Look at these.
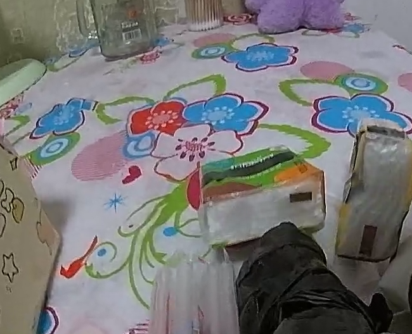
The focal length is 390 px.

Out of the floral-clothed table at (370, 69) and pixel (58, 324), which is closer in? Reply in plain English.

When the floral-clothed table at (370, 69) and pixel (58, 324) are compared by distance to the camera, the closer is pixel (58, 324).

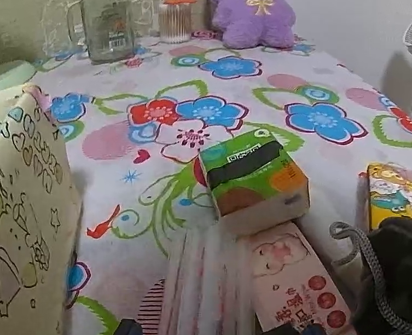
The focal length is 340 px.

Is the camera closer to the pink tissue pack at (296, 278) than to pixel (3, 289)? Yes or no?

No.

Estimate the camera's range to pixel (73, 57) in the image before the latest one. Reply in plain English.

From the lens, pixel (73, 57) in the image before the latest one is about 58.5 cm away.

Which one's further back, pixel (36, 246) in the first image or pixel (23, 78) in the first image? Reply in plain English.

Of pixel (36, 246) in the first image and pixel (23, 78) in the first image, the one farther from the camera is pixel (23, 78) in the first image.

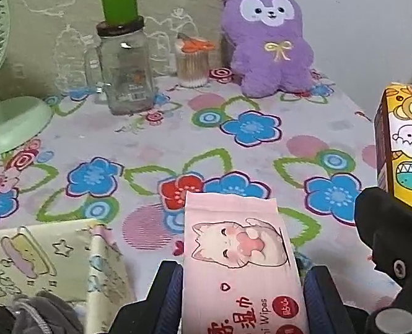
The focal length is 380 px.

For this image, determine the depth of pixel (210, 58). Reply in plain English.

Relative to the camera, pixel (210, 58) sits at a depth of 69.1 cm.

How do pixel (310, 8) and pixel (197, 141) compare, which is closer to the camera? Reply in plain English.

In the depth comparison of pixel (310, 8) and pixel (197, 141), the closer one is pixel (197, 141).

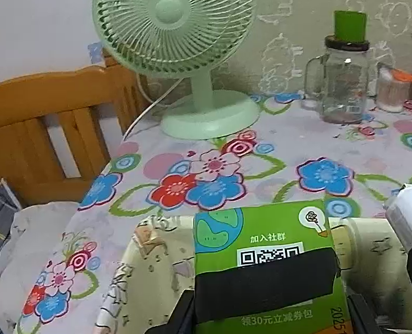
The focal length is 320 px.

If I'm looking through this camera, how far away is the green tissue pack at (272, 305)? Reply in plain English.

Looking through the camera, the green tissue pack at (272, 305) is about 9.4 cm away.

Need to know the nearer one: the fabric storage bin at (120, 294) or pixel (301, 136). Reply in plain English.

Depth-wise, of the fabric storage bin at (120, 294) and pixel (301, 136), the nearer is the fabric storage bin at (120, 294).

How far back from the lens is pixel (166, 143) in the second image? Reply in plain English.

The z-distance from the camera to pixel (166, 143) in the second image is 28.8 cm.

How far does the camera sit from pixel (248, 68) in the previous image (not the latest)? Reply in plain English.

The camera sees pixel (248, 68) in the previous image (not the latest) at a depth of 58.1 cm.

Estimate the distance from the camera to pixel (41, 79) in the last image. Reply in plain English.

Pixel (41, 79) in the last image is at a depth of 65.9 cm.

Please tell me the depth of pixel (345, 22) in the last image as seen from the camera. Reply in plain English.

The estimated depth of pixel (345, 22) in the last image from the camera is 42.2 cm.

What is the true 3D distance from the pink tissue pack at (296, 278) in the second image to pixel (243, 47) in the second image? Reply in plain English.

Measured point to point, the pink tissue pack at (296, 278) in the second image and pixel (243, 47) in the second image are 43.7 cm apart.

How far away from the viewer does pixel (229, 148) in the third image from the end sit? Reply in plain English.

Pixel (229, 148) in the third image from the end has a depth from the camera of 22.7 cm.

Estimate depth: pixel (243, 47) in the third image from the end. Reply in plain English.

As far as I can tell, pixel (243, 47) in the third image from the end is 51.7 cm from the camera.

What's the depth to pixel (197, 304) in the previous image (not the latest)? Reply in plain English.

The camera sees pixel (197, 304) in the previous image (not the latest) at a depth of 10.9 cm.

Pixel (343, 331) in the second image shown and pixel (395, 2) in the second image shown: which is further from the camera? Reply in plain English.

Between pixel (343, 331) in the second image shown and pixel (395, 2) in the second image shown, the greater distance from the camera belongs to pixel (395, 2) in the second image shown.

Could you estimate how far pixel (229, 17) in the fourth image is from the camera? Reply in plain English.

Pixel (229, 17) in the fourth image sits 38.0 cm from the camera.

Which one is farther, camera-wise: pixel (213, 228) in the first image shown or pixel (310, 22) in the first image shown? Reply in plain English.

In terms of distance to the camera, between pixel (213, 228) in the first image shown and pixel (310, 22) in the first image shown the larger belongs to pixel (310, 22) in the first image shown.

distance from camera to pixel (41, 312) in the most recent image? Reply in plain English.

Pixel (41, 312) in the most recent image sits 27.5 cm from the camera.

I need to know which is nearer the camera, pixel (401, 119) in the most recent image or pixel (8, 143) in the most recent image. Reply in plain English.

Between pixel (401, 119) in the most recent image and pixel (8, 143) in the most recent image, the one more in the foreground is pixel (401, 119) in the most recent image.

